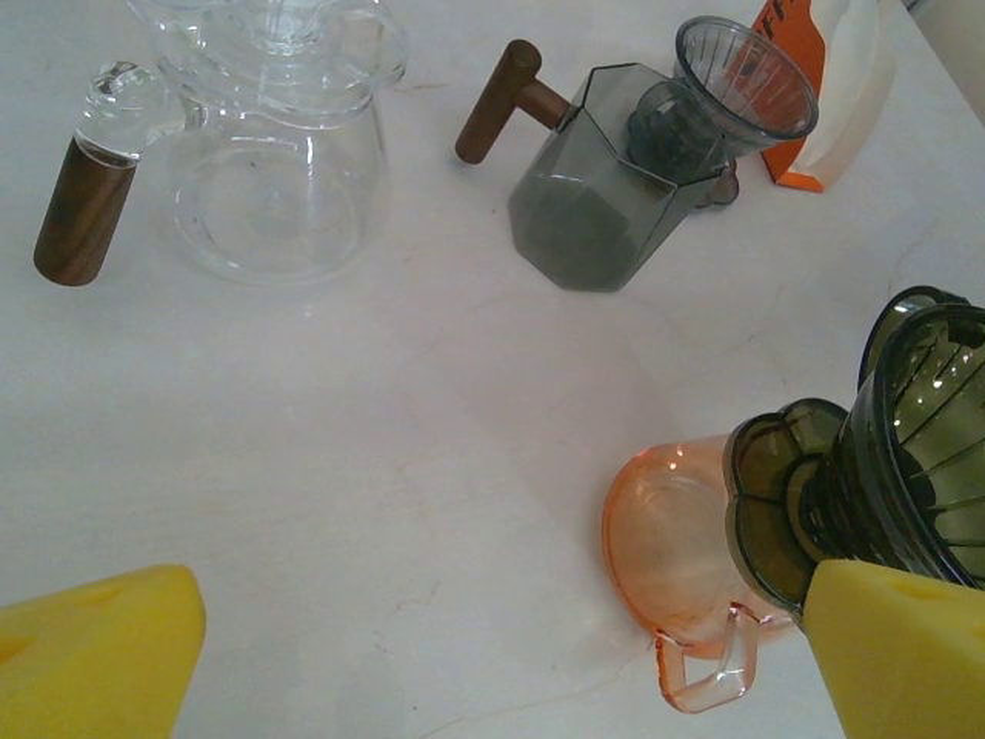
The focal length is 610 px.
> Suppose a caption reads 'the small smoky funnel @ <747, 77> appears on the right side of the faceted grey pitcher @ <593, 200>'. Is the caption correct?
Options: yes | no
yes
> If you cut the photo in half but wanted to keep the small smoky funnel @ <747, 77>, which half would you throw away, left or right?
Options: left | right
left
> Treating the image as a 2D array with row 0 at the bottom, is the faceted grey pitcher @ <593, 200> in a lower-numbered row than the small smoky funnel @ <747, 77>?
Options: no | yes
yes
